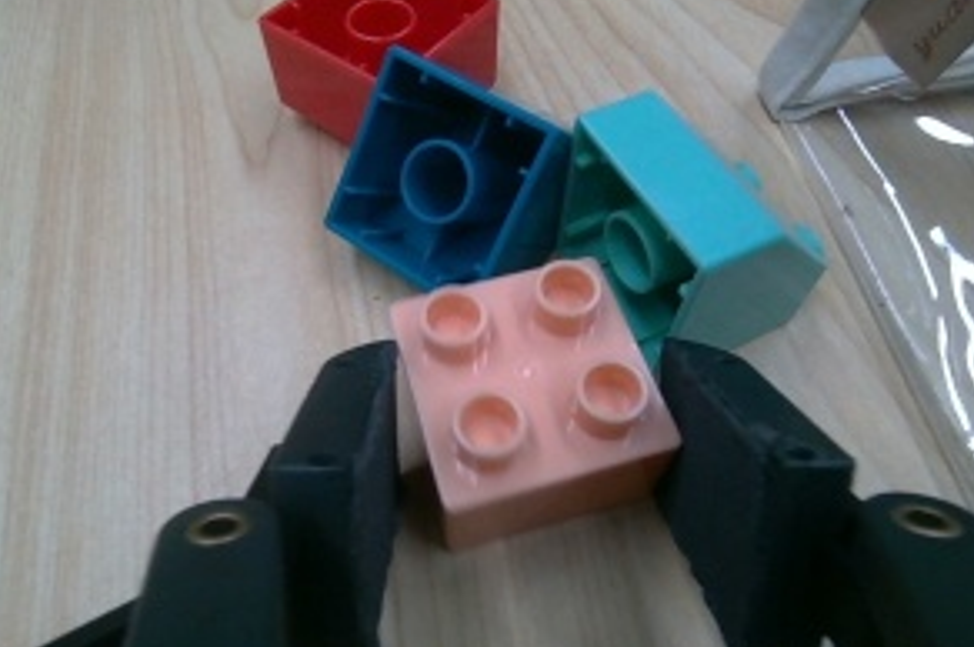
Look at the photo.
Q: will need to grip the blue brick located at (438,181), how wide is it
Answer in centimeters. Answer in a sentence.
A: Width-wise, the blue brick located at (438,181) comes in at 3.4cm.
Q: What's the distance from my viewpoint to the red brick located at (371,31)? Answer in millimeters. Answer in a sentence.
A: The depth of the red brick located at (371,31) is 135mm.
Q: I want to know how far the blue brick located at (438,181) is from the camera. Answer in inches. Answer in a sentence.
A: Looking through the camera, the blue brick located at (438,181) is about 4.6in away.
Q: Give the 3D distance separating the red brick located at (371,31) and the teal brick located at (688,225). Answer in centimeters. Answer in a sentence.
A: A string stretched from the red brick located at (371,31) to the teal brick located at (688,225) would measure 7.5cm.
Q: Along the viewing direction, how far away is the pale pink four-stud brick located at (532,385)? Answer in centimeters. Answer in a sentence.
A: Seen from the camera, the pale pink four-stud brick located at (532,385) lies at a depth of 8.6cm.
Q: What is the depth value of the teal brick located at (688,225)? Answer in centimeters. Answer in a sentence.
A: The depth of the teal brick located at (688,225) is 9.5cm.
